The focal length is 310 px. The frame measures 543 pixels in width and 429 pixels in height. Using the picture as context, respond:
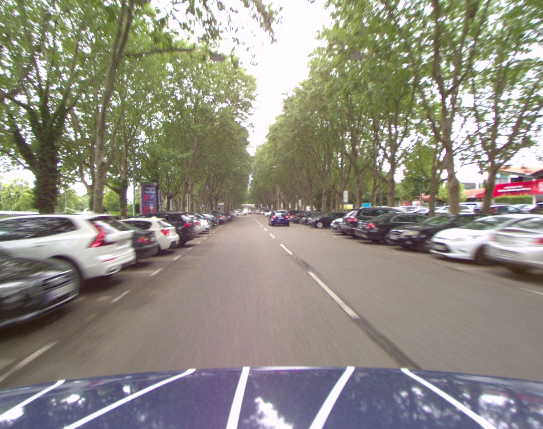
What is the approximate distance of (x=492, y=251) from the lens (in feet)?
24.6

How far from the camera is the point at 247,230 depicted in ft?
78.6

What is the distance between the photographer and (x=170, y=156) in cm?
2692

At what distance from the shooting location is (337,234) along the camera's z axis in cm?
2057

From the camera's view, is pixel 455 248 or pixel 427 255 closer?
pixel 455 248

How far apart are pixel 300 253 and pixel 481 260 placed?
5.31 m

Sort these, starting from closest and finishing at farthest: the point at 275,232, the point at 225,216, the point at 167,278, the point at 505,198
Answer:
the point at 167,278, the point at 275,232, the point at 225,216, the point at 505,198

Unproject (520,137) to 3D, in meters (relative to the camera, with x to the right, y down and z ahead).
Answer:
(21.22, -6.62, 28.64)

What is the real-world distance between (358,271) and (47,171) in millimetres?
22772

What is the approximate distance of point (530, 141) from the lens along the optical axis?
26.4m

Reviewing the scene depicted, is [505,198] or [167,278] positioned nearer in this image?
[167,278]

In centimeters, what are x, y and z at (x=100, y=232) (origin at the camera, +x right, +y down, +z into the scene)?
(-355, 38, 606)

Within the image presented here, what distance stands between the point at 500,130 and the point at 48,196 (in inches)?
1453

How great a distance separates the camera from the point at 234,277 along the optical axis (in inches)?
303

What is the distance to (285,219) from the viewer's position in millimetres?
27967

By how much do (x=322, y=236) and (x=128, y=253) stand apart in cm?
1356

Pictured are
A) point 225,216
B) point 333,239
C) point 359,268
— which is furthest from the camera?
point 225,216

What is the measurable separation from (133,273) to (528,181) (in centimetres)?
5675

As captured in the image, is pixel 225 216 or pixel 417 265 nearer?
pixel 417 265

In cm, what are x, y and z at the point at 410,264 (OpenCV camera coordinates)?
(405, 149, 960)

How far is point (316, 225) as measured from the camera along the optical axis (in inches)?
1045

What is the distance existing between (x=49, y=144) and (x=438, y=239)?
2444 cm

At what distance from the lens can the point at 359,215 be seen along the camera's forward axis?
1631 cm
